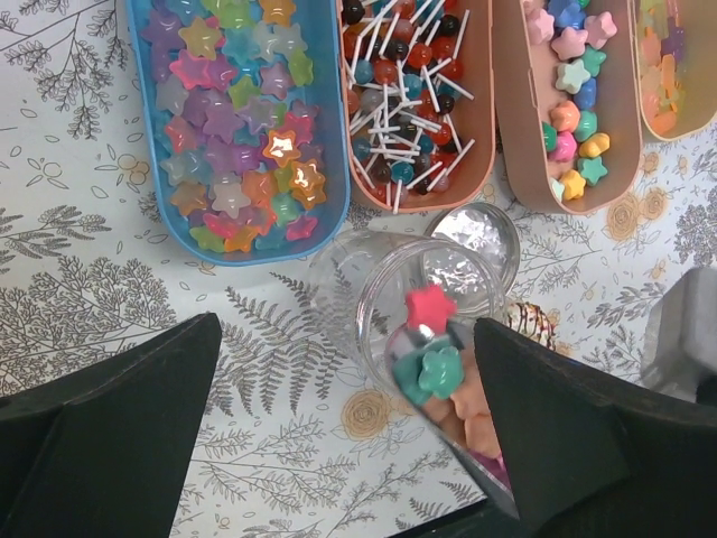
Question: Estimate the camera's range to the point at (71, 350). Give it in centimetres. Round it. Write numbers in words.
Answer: twenty-five centimetres

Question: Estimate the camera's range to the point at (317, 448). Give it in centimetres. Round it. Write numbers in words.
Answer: thirty-two centimetres

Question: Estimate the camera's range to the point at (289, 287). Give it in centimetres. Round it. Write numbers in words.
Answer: twenty-nine centimetres

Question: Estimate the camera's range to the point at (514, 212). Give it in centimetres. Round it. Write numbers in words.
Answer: thirty-five centimetres

